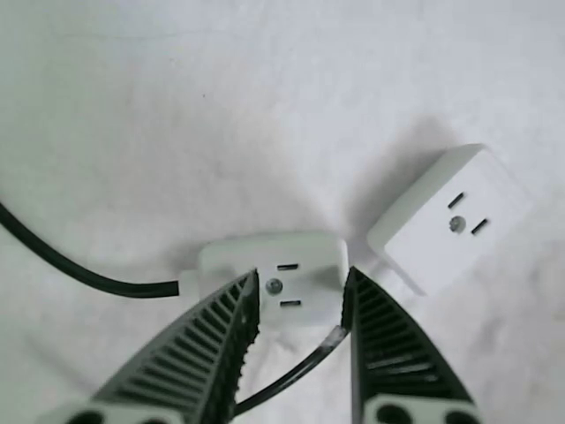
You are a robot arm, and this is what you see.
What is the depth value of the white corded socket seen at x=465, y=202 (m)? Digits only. 0.125
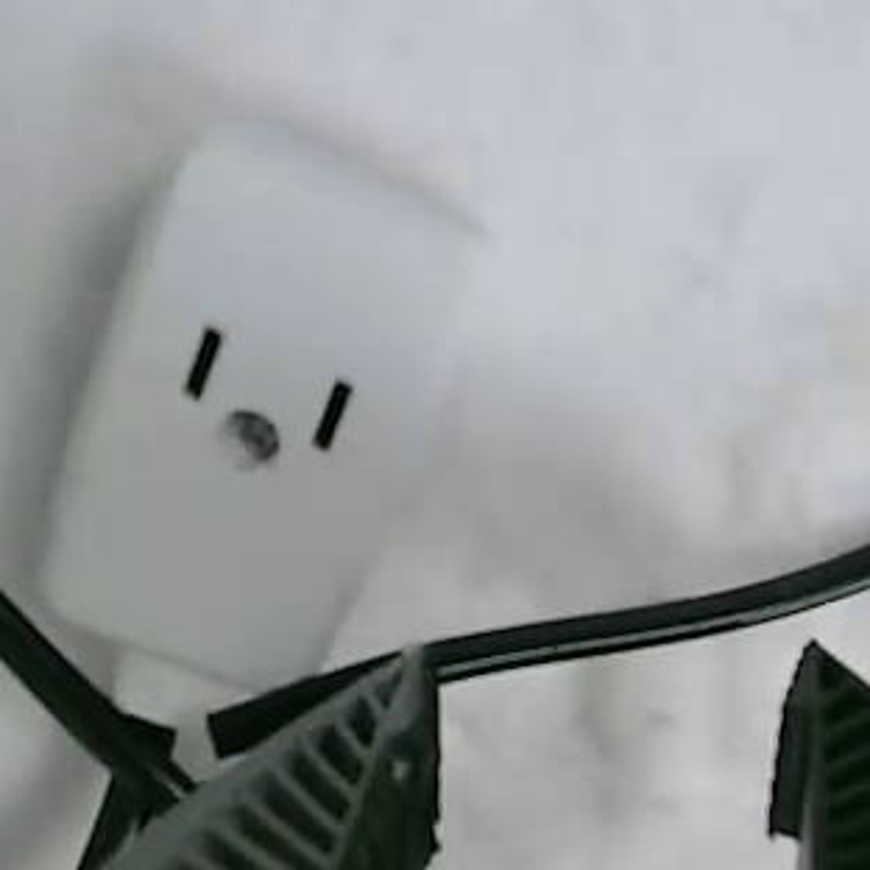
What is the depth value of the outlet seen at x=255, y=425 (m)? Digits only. 0.112
